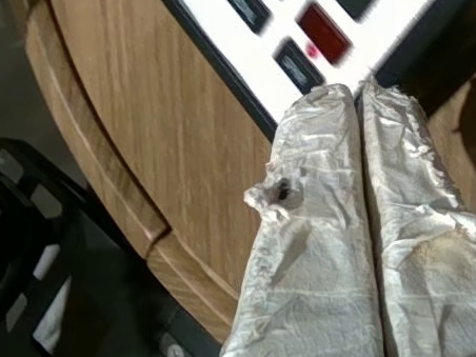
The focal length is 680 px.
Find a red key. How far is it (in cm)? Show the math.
Position in the image: (322, 33)
Edge pixels: (304, 12), (343, 57)
Size in the image = √((343 - 304)² + (57 - 12)²) = 60 px
Actual size ≈ 1.4 cm
Distance from the camera = focal length × actual size / size in the image = 680 × 1.4 / 60 = 15.9 cm
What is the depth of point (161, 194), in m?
0.256
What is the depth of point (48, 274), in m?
0.497
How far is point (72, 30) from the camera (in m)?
0.275
